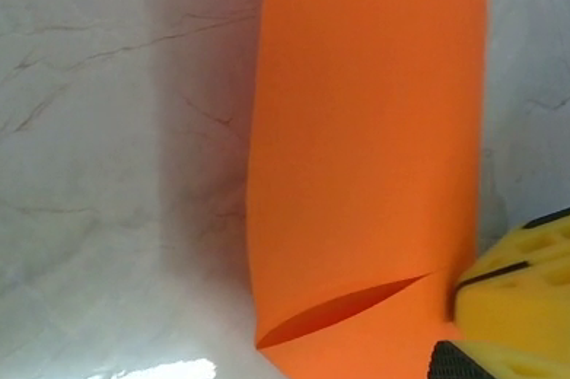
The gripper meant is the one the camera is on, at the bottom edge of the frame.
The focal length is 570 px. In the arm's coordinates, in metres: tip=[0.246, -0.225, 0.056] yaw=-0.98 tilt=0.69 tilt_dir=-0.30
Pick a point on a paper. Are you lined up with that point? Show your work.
Paper: at (371, 94)
Where the gripper would land if lowered straight down: (108, 307)
Gap right in the picture ≈ 0.072 m
Gap up in the picture ≈ 0.048 m
Picture right, in the arm's axes = (cos(yaw), sin(yaw)) = (cos(-0.98), sin(-0.98)) = (0.557, -0.830)
Picture up, in the arm's axes = (-sin(yaw), cos(yaw)) = (0.830, 0.557)
Move = gap right × picture right + gap up × picture up = 0.072 × (0.557, -0.830) + 0.048 × (0.830, 0.557) = (0.080, -0.033) m
New position = tip + move = (0.246, -0.225) + (0.080, -0.033) = (0.326, -0.258) m
Length of the move = √(0.080² + (-0.033)²) = 0.087 m
Lined up (within 0.02 m)? 0.087 ≥ 0.02, so no
